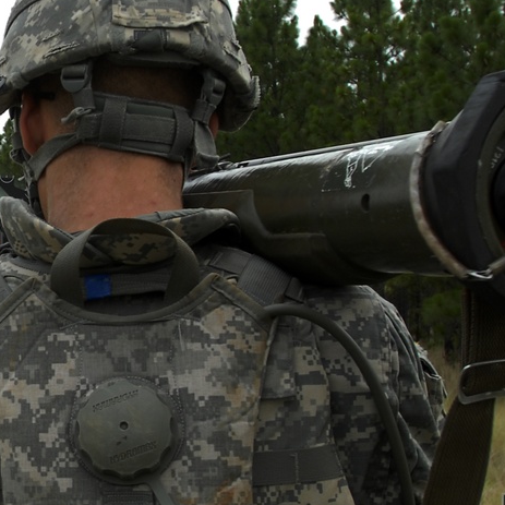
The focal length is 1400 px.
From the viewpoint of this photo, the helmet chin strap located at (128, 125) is 1.25 metres away.
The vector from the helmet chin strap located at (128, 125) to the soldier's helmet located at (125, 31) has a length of 0.09 metres.
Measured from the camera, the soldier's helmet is 1.28 metres away.
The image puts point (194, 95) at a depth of 1.34 metres.
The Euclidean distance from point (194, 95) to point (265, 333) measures 0.27 metres.
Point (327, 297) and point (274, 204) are 0.10 metres apart.
